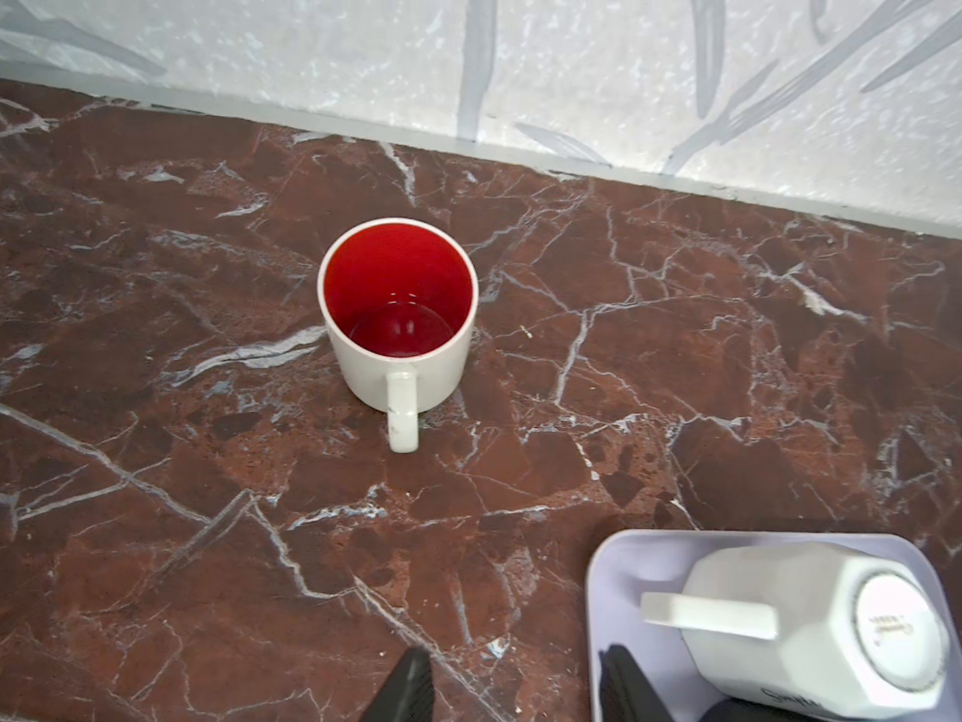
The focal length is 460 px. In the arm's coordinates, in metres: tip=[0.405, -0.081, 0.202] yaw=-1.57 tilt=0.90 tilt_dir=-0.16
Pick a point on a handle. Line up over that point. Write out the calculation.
Handle: pixel (667, 609)
Spot straight below the gripper: (443, 645)
Error right in the picture ≈ 0.115 m
Error up in the picture ≈ 0.017 m
Picture right, in the arm's axes = (cos(yaw), sin(yaw)) = (cos(-1.57), sin(-1.57)) = (0.001, -1.000)
Picture up, in the arm's axes = (-sin(yaw), cos(yaw)) = (1.000, 0.001)
Move = error right * picture right + error up * picture up = 0.115 * (0.001, -1.000) + 0.017 * (1.000, 0.001) = (0.017, -0.115) m
New position = tip + move = (0.405, -0.081) + (0.017, -0.115) = (0.422, -0.196) m
Distance to move = sqrt(0.017^2 + (-0.115)^2) = 0.116 m
Lined up before the move (within 0.02 m)? 0.116 >= 0.02, so no
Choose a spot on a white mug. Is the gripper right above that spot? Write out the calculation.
White mug: pixel (813, 627)
Spot straight below the gripper: (443, 645)
Error right in the picture ≈ 0.156 m
Error up in the picture ≈ 0.008 m
Picture right, in the arm's axes = (cos(yaw), sin(yaw)) = (cos(-1.57), sin(-1.57)) = (0.001, -1.000)
Picture up, in the arm's axes = (-sin(yaw), cos(yaw)) = (1.000, 0.001)
Move = error right * picture right + error up * picture up = 0.156 * (0.001, -1.000) + 0.008 * (1.000, 0.001) = (0.008, -0.156) m
New position = tip + move = (0.405, -0.081) + (0.008, -0.156) = (0.413, -0.237) m
Distance to move = sqrt(0.008^2 + (-0.156)^2) = 0.156 m
Lined up (within 0.02 m)? 0.156 >= 0.02, so no
